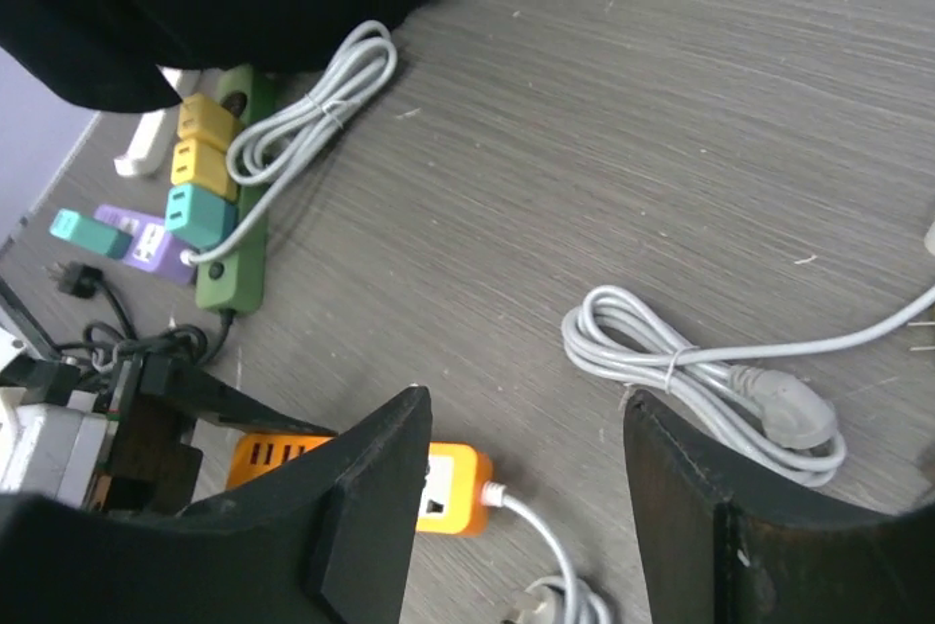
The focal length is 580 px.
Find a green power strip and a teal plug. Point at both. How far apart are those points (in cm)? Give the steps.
Green power strip: at (231, 276), depth ≈ 48.0 cm
Teal plug: at (78, 229), depth ≈ 49.0 cm
Gap across the image ≈ 14.4 cm
Depth gap = 49.0 − 48.0 = 1.0 cm
Distance = √(gap across the image² + depth gap²) = √(14.4² + 1.0²) = 14.4 cm
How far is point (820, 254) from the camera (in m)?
0.342
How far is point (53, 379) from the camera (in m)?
0.221
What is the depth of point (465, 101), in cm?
47.6
